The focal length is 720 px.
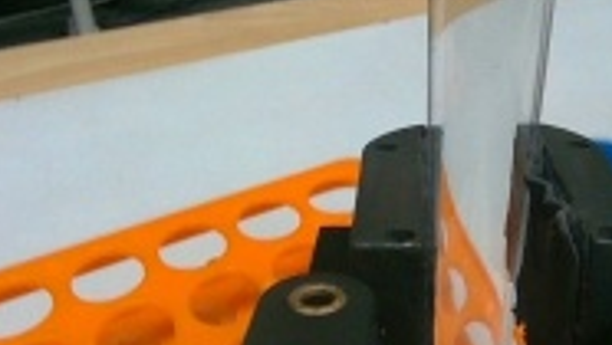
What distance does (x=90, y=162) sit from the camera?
31.4cm

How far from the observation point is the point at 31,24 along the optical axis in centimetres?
187.2

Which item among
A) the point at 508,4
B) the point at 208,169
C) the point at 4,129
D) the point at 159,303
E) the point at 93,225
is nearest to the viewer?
the point at 508,4

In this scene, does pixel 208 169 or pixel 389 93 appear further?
pixel 389 93

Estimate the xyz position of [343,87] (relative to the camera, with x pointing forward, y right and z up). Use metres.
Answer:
(0.361, 0.020, 0.043)

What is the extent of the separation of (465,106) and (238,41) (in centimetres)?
38.4

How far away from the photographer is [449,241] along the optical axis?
0.266 feet

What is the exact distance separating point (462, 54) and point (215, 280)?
0.13 m

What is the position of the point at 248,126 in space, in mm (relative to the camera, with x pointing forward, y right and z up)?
(333, -25, 21)

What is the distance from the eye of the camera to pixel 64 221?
0.28 m

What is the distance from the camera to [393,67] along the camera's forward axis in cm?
37.7

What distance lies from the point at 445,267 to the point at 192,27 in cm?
40.1

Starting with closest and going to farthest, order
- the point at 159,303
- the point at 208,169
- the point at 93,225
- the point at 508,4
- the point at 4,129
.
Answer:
the point at 508,4, the point at 159,303, the point at 93,225, the point at 208,169, the point at 4,129

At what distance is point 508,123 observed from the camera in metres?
0.07

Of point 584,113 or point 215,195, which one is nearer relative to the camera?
point 215,195

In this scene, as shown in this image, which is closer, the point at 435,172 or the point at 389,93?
the point at 435,172

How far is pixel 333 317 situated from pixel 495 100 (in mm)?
27

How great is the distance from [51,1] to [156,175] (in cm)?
183.5

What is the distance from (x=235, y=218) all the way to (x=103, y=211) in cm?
9.8

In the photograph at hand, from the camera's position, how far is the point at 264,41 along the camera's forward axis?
44.3 centimetres

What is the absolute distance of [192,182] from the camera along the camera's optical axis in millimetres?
301

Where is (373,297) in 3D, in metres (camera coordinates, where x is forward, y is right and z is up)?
(0.073, 0.007, -0.013)

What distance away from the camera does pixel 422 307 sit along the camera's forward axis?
8.0 centimetres
